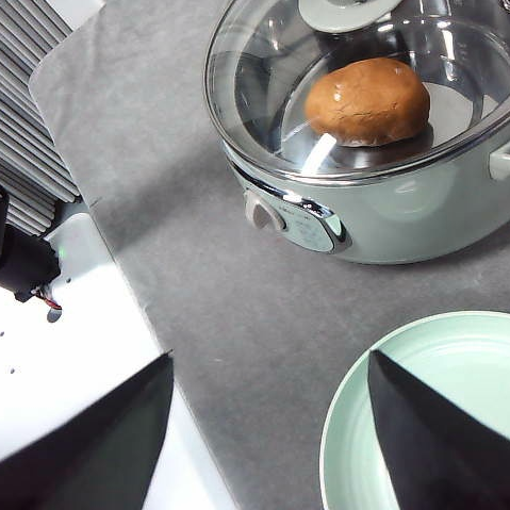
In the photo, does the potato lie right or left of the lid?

Left

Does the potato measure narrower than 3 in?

Yes

